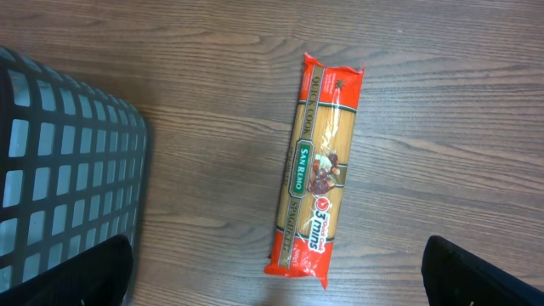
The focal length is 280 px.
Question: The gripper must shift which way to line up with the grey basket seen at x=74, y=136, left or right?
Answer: left

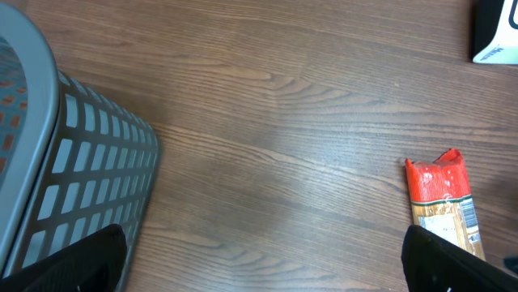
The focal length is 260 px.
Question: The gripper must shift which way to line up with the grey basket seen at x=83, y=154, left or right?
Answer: left

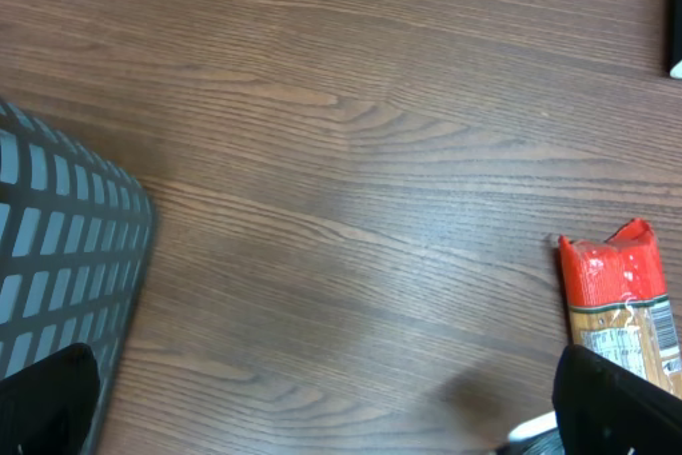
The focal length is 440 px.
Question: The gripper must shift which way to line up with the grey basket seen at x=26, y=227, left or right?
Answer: left

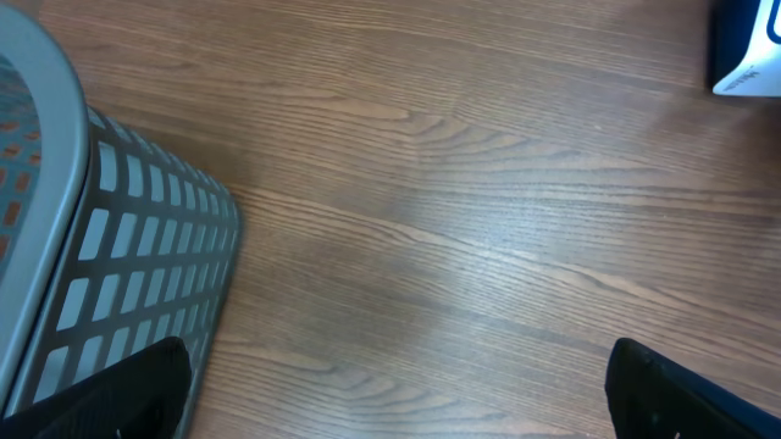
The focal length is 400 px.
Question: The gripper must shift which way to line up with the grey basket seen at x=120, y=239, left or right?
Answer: left

